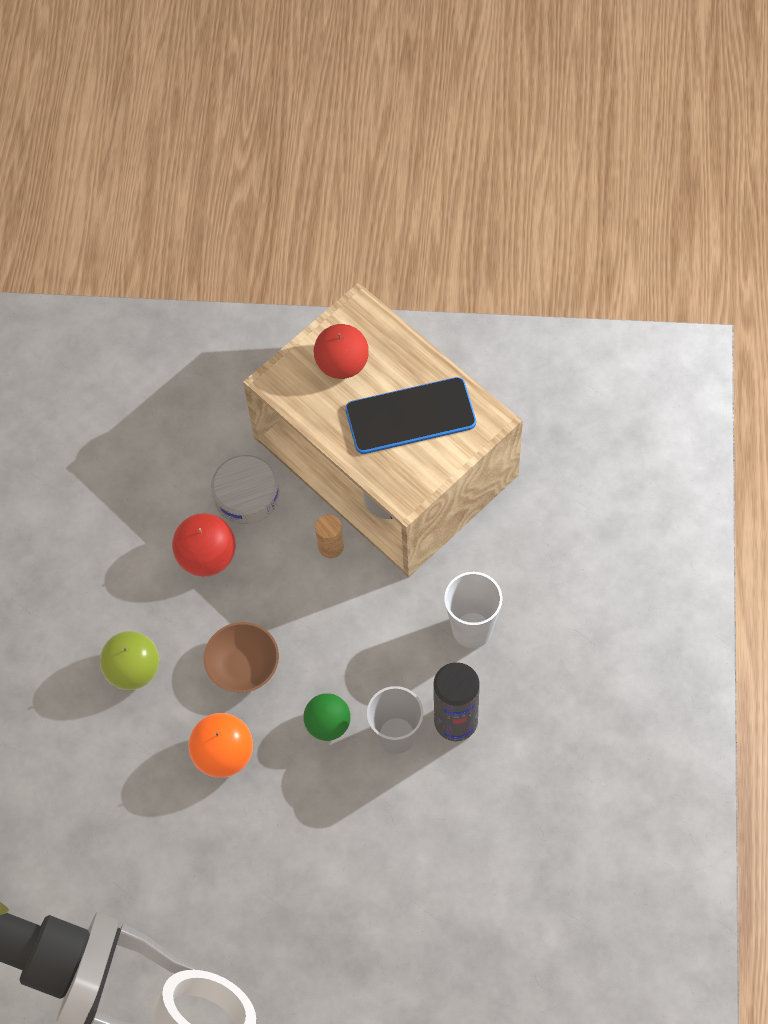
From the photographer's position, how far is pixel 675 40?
3.756 metres

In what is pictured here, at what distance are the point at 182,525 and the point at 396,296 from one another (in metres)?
1.225

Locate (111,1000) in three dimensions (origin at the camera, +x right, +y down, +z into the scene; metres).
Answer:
(-0.311, 0.558, 2.214)

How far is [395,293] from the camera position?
352.6 cm

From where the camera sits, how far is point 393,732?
2339 millimetres

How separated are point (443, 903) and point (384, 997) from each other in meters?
0.128

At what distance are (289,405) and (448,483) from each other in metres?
0.222

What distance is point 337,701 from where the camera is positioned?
7.575 ft

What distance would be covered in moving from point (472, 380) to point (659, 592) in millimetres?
353

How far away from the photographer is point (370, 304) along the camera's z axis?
7.975ft

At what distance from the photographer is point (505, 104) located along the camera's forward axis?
12.144 feet

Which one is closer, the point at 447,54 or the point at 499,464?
the point at 499,464

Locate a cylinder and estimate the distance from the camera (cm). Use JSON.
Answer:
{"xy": [329, 536], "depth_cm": 239.0}

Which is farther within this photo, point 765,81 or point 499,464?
point 765,81

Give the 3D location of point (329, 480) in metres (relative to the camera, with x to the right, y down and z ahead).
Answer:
(-0.070, -0.040, 2.483)

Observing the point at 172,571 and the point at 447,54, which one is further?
the point at 447,54

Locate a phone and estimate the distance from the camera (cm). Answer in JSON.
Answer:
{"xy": [410, 415], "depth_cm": 235.2}

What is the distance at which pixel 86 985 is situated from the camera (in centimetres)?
182.7

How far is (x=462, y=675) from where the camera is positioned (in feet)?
7.314
